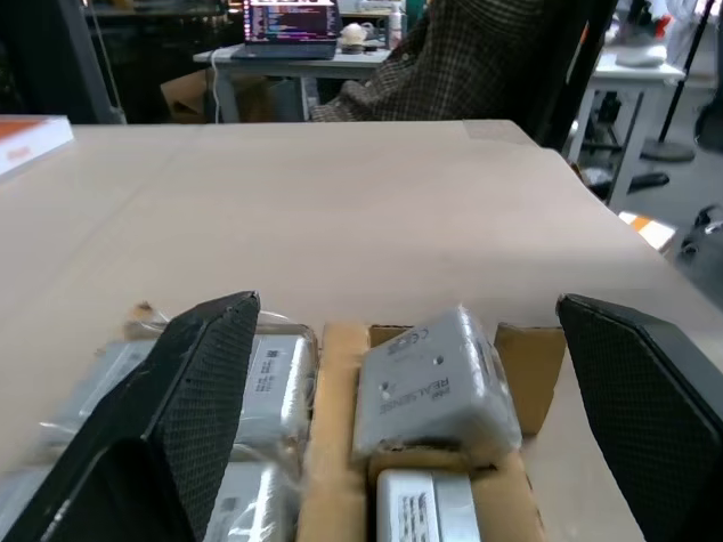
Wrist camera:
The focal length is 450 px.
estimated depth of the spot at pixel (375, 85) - 900 mm
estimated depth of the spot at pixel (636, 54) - 1274 mm
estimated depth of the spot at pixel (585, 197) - 375 mm
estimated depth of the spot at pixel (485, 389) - 118 mm
